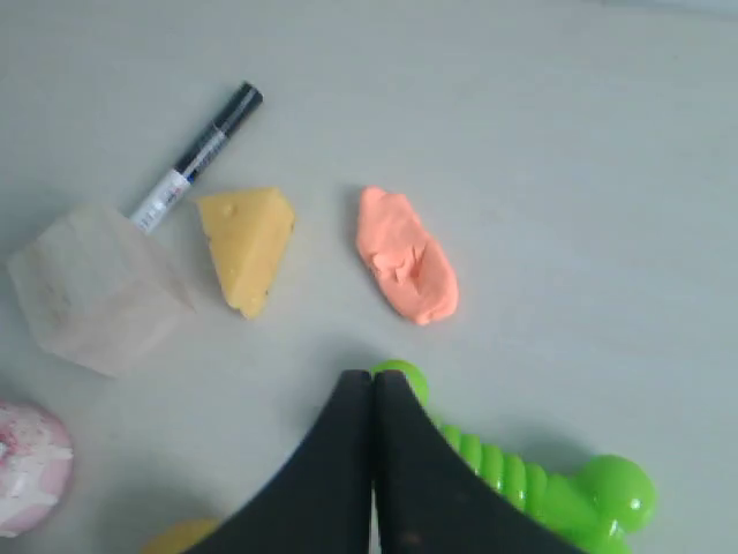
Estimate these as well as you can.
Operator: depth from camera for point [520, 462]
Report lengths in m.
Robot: approximately 0.251 meters
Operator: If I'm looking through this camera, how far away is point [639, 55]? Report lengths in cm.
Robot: approximately 34.2 centimeters
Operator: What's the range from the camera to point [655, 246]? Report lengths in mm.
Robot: approximately 295 millimeters
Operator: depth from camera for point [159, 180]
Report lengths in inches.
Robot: approximately 15.8 inches
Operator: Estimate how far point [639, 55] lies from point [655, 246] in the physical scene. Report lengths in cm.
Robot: approximately 12.4 centimeters
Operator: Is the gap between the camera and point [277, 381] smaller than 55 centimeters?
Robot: yep
